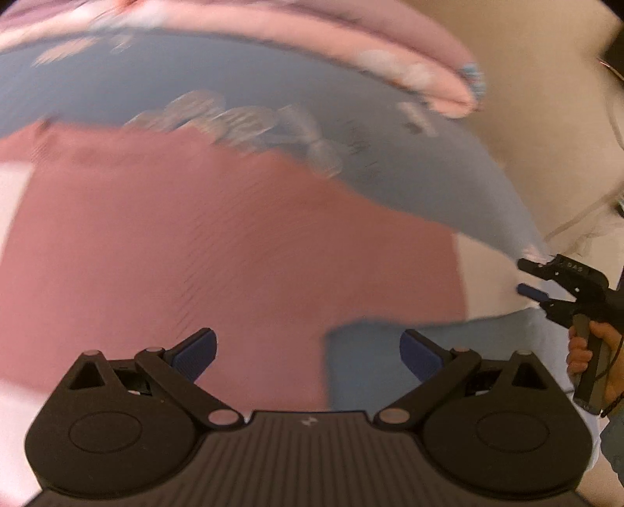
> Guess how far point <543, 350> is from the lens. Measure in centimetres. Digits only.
33.3
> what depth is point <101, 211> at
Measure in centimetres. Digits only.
19.9
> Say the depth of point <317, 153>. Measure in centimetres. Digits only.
33.9
